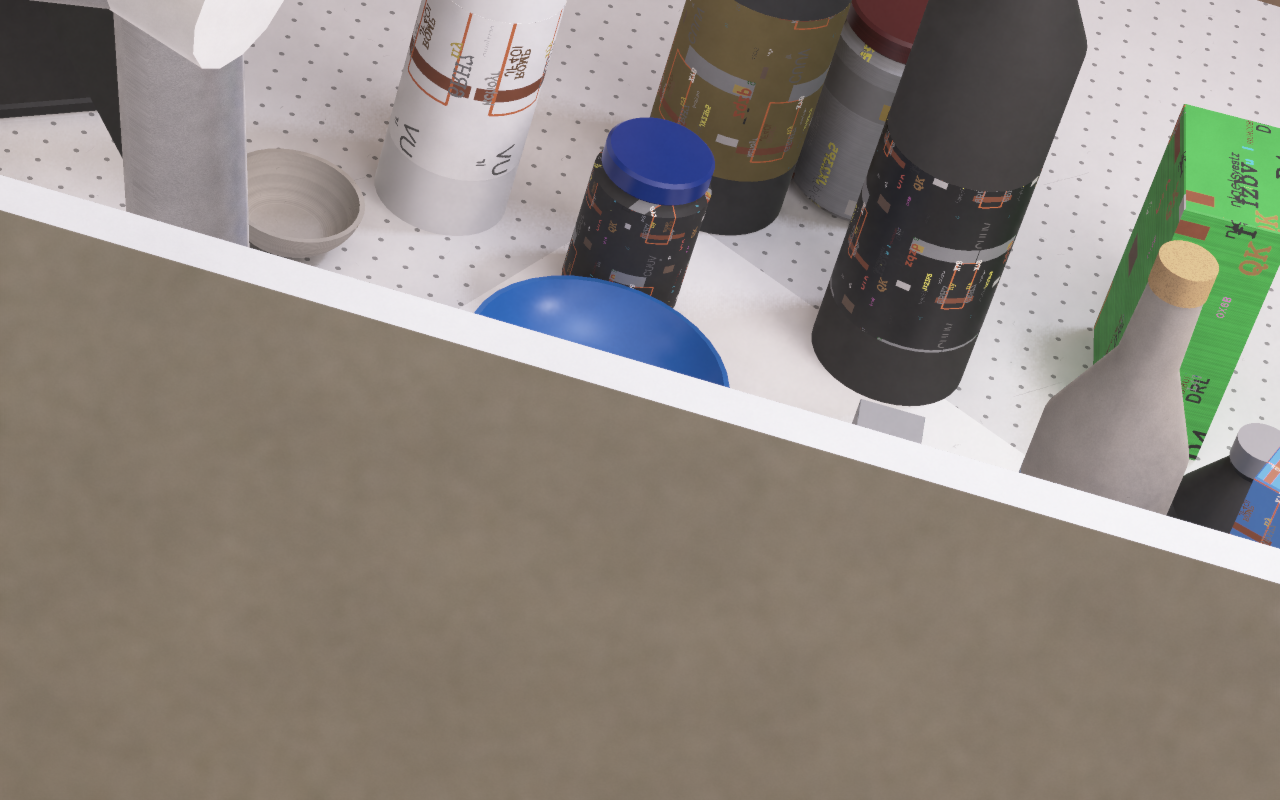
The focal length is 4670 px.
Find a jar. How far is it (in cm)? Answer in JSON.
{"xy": [643, 208], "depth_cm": 252.0}
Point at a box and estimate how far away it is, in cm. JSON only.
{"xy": [1221, 215], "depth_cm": 250.4}
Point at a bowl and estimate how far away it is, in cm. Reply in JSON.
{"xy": [300, 203], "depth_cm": 257.9}
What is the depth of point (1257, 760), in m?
1.81
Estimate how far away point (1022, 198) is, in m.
2.51
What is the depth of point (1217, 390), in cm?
257.7
